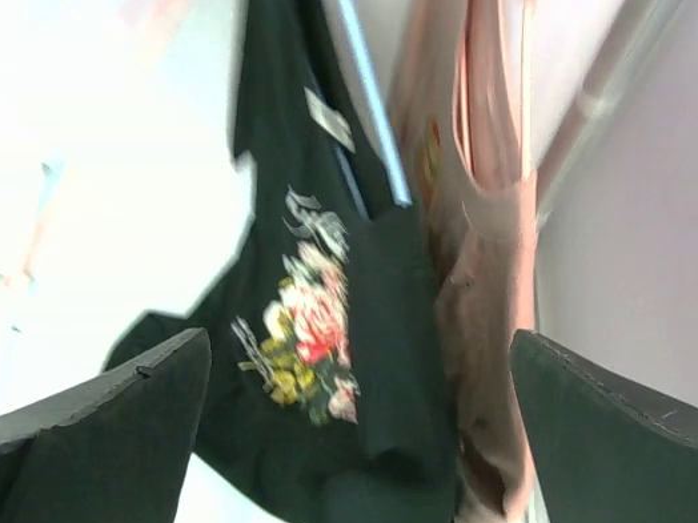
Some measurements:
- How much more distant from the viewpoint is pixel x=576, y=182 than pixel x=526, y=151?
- Something like 30.5 centimetres.
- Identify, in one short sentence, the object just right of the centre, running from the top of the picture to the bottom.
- It is a pinkish-beige piece of fabric that looks like a garment.
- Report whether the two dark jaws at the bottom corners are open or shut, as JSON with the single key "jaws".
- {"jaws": "open"}
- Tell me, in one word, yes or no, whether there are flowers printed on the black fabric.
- Yes
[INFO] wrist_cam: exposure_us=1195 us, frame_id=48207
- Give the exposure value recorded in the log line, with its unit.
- 1195 us
